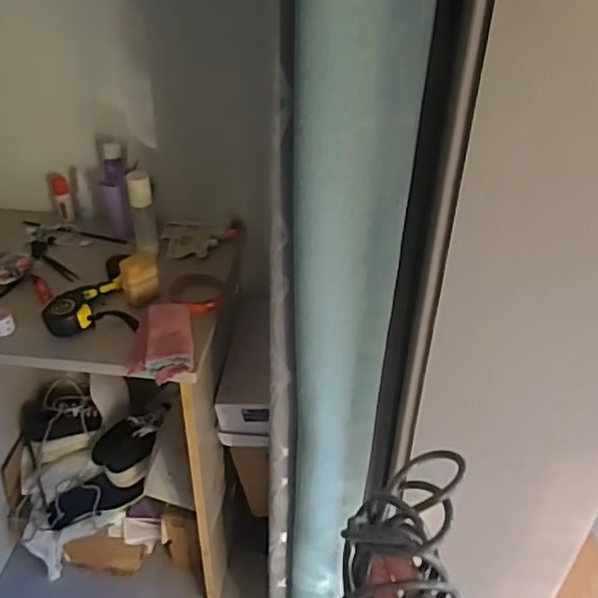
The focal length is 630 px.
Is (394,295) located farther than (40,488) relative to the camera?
No

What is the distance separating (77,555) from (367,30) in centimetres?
133.9

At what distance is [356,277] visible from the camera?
686mm

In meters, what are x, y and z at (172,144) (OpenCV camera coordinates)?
(-0.238, -0.290, 1.177)

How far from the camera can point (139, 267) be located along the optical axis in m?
1.015

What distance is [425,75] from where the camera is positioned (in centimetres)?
54.7

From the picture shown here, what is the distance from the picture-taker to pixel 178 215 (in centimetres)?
124.2

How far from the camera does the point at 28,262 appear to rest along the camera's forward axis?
1.102 metres

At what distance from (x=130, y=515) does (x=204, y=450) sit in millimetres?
432

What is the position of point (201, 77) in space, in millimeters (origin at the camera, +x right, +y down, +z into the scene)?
(-175, -395, 1117)

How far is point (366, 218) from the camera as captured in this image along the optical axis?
63.9 cm

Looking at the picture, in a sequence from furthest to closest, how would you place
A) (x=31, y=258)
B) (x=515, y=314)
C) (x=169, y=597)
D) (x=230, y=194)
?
(x=169, y=597), (x=230, y=194), (x=31, y=258), (x=515, y=314)

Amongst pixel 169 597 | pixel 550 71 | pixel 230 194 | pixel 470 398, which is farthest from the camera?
pixel 169 597

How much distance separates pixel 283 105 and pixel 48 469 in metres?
1.148

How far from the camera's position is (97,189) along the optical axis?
1200 millimetres

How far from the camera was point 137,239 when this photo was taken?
1.139 meters

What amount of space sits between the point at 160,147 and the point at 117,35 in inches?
8.05

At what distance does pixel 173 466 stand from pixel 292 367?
650 millimetres

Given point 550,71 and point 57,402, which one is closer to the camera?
point 550,71

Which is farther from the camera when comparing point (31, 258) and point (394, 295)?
point (31, 258)

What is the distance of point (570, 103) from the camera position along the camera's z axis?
1.647ft

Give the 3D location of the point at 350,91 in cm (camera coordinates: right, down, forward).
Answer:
(4.7, -18.8, 56.7)

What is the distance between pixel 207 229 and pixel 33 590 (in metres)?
0.944
